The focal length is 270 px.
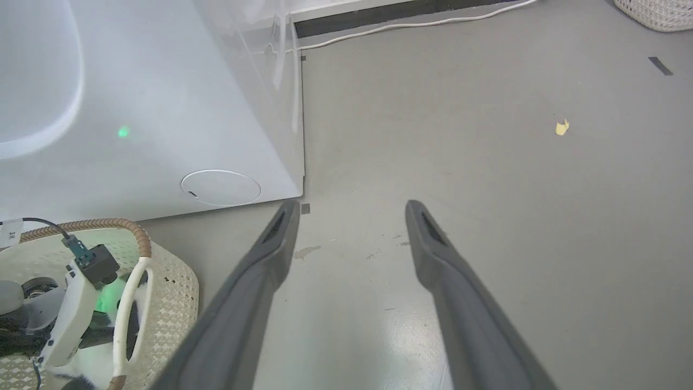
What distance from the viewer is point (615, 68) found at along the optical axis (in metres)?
0.549

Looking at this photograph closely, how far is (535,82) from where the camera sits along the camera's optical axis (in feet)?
1.825

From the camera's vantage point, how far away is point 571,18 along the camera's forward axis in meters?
0.638

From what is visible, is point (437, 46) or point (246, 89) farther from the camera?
point (437, 46)

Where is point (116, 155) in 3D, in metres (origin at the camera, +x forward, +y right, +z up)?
(0.315, -0.279, 0.045)

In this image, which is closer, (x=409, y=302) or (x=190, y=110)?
(x=190, y=110)

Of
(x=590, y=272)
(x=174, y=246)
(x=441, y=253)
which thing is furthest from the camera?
(x=174, y=246)

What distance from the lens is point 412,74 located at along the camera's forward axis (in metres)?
0.611

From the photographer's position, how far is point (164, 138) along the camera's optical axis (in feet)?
0.986

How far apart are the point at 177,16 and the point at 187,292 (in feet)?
1.124

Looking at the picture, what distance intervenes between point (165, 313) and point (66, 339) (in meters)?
0.121

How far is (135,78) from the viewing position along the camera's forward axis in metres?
0.232

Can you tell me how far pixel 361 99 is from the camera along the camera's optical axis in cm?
59.4

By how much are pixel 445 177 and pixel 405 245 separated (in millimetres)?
149

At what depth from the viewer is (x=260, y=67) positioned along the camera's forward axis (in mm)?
316

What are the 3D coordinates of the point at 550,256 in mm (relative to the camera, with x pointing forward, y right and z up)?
(391, 310, -96)

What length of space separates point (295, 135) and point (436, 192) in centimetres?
26.9

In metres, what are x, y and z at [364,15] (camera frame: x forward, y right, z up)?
(0.701, 0.051, 0.474)

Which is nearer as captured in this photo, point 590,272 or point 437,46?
point 590,272

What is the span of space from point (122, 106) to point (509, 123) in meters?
0.606

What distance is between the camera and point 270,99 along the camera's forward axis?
339 millimetres

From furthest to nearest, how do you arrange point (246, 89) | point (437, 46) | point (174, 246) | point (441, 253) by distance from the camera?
point (437, 46)
point (174, 246)
point (246, 89)
point (441, 253)

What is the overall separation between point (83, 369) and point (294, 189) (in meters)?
0.353
